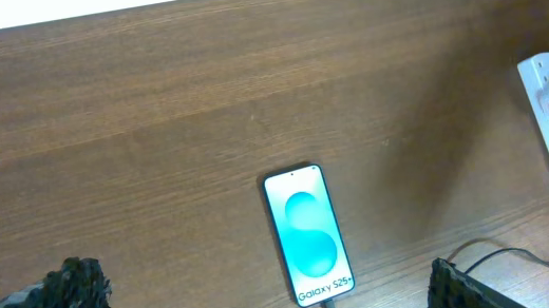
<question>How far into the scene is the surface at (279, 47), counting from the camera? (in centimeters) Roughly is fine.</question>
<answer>Roughly 45 cm.</answer>
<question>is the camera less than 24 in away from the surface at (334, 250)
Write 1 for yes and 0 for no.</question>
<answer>1</answer>
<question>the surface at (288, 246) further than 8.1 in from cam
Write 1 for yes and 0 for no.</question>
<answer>1</answer>
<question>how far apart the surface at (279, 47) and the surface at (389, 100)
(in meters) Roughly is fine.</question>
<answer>Roughly 0.17 m.</answer>
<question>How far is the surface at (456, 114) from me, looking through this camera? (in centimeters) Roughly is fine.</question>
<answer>Roughly 50 cm.</answer>
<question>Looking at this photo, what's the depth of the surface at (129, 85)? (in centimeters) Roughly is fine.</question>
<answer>Roughly 40 cm.</answer>
